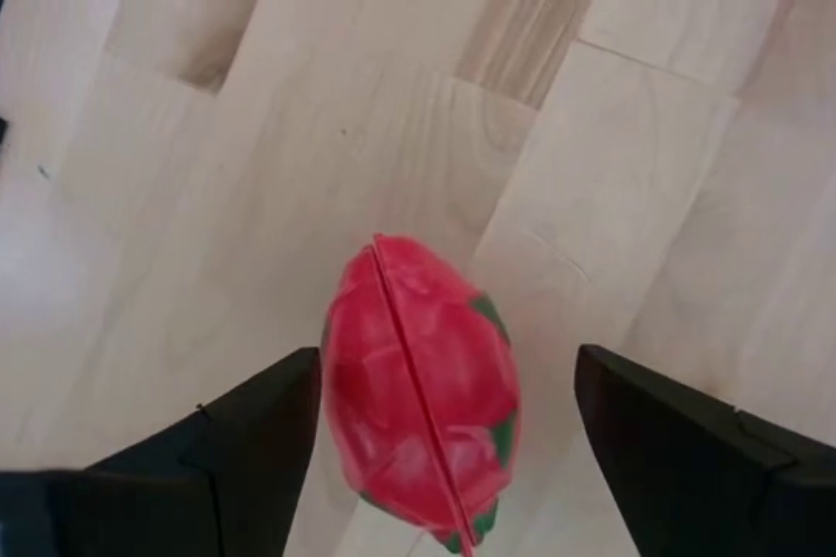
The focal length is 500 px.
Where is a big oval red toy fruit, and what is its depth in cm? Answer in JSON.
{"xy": [421, 396], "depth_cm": 10.2}
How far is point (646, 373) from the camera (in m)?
0.089
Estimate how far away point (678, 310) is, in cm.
13.6
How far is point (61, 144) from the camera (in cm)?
17.5
